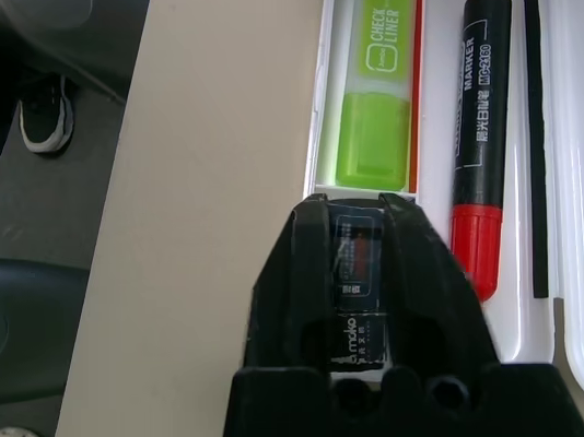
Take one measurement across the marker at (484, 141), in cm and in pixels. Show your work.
Physical size ≈ 1.8 cm
Edge pixels: (455, 140), (504, 143)
Size in the image = √((504 - 455)² + (143 - 140)²) = 49 px
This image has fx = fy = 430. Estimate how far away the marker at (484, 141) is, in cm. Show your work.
Depth = focal length · physical size / size in the image = 430 · 1.8 / 49 = 15.8 cm
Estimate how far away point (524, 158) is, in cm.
16.5
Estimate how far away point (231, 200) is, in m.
0.160
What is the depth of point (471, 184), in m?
0.154
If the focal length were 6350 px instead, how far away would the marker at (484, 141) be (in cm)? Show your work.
Depth = focal length · physical size / size in the image = 6350 · 1.8 / 49 = 233.3 cm
